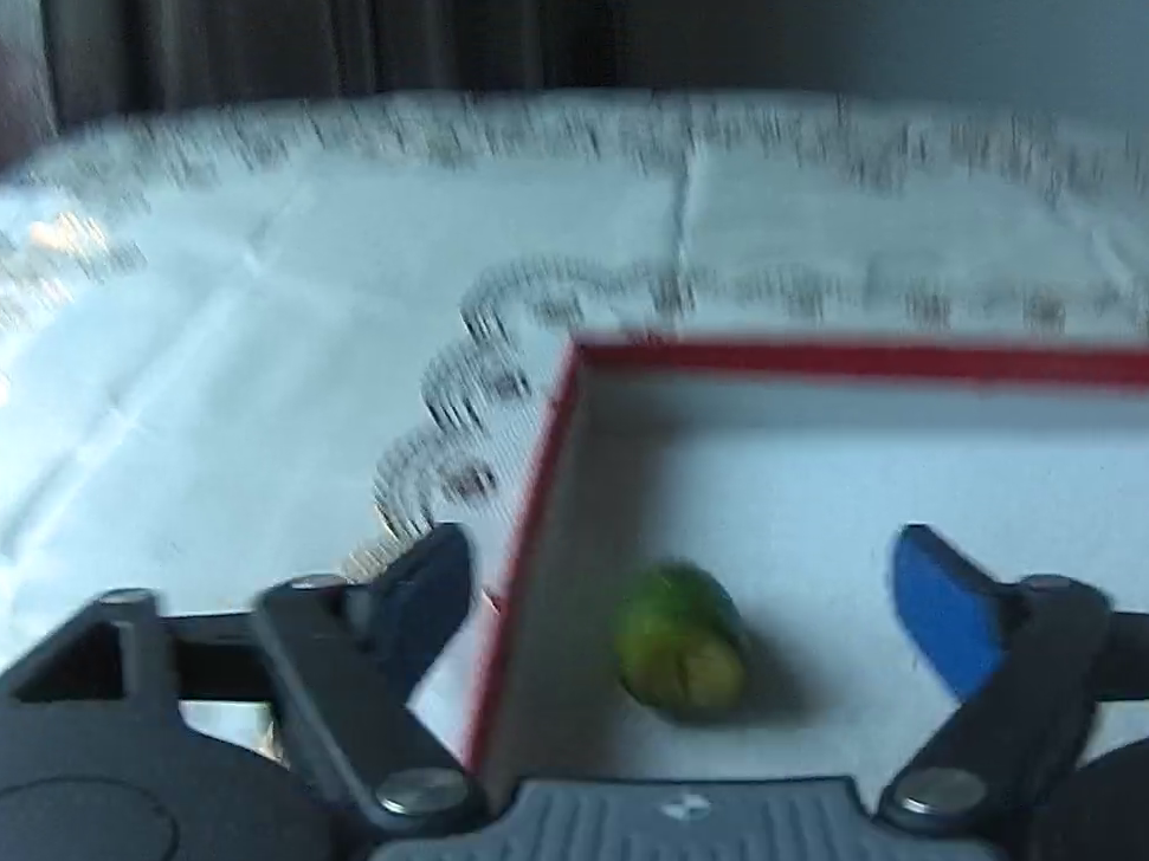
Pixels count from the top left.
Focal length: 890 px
1. Which side should I shove the red-rimmed white tray at (x=778, y=463) from, left or right, so it slides out of the frame across the closer side edge?
left
2. Pushed sideways the short way to the frame's border, which border does the red-rimmed white tray at (x=778, y=463) hit, left or right?
right
